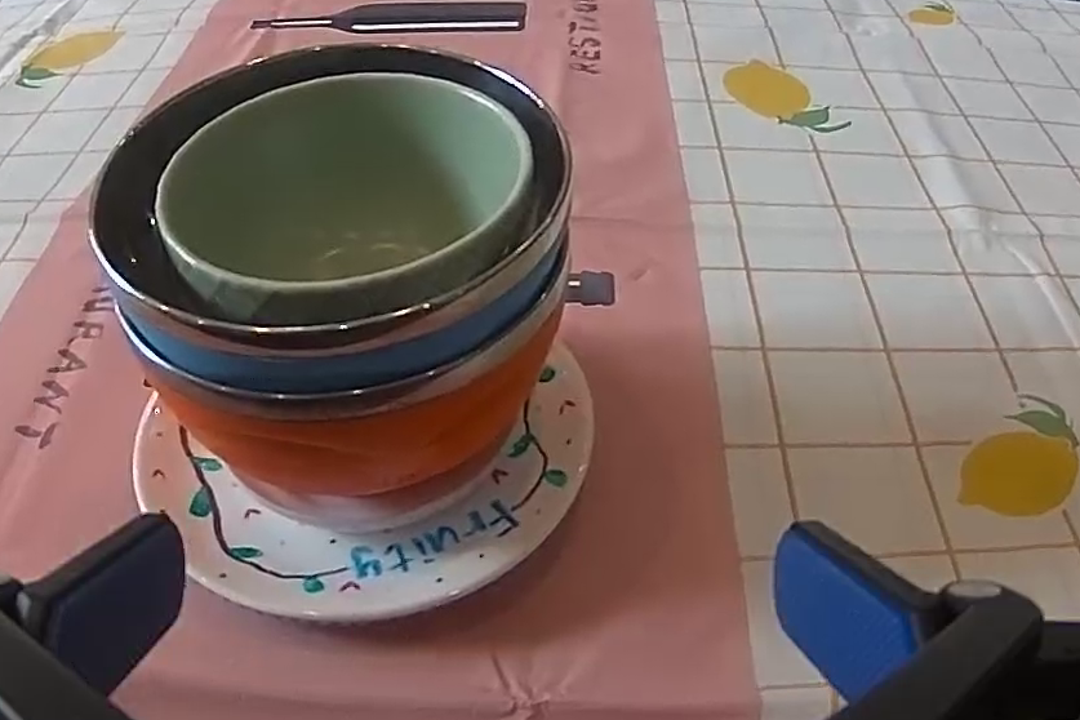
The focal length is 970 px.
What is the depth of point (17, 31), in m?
0.636
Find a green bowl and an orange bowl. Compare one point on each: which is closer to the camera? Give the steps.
Green bowl: pixel (321, 200), depth ≈ 28.0 cm
Orange bowl: pixel (408, 444), depth ≈ 23.5 cm
Comparison: 23.5 < 28.0
Closer to the camera: orange bowl
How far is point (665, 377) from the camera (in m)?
0.343
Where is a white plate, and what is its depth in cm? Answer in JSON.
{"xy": [265, 560], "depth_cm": 26.9}
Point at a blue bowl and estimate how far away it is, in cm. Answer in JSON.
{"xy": [279, 374], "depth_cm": 21.6}
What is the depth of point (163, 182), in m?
0.246
